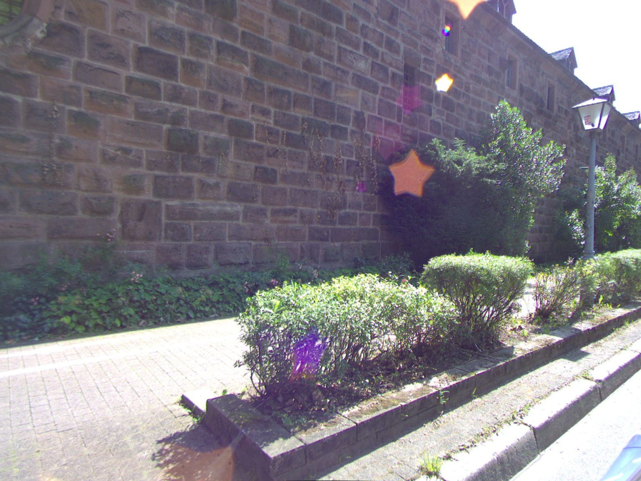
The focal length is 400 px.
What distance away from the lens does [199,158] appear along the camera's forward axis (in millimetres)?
7322

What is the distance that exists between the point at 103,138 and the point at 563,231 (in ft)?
53.4

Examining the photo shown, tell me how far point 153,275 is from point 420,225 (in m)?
6.49

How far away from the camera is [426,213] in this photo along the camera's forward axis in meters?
10.2

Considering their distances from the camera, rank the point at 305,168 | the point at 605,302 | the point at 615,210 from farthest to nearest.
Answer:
the point at 615,210, the point at 305,168, the point at 605,302

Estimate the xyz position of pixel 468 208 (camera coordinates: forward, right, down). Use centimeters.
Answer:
(1047, 395, -83)

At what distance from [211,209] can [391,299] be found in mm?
3774

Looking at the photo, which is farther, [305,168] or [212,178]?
[305,168]

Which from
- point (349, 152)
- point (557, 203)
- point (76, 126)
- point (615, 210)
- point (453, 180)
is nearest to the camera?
point (76, 126)

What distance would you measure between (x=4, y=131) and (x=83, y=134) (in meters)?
0.94

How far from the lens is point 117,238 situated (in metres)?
6.52

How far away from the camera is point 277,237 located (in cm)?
846

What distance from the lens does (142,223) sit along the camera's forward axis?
22.0ft

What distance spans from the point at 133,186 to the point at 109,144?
697 millimetres

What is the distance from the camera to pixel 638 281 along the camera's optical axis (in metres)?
8.35

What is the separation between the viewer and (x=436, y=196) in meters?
10.3

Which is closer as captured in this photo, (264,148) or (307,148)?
(264,148)

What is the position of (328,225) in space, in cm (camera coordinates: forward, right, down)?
(937, 20, -33)

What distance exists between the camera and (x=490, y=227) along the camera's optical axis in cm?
1077

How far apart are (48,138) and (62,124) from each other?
282 mm

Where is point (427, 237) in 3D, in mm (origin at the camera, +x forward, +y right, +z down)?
(10103, 2738, -88)

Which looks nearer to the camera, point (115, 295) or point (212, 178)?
point (115, 295)

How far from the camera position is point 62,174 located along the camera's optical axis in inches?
235
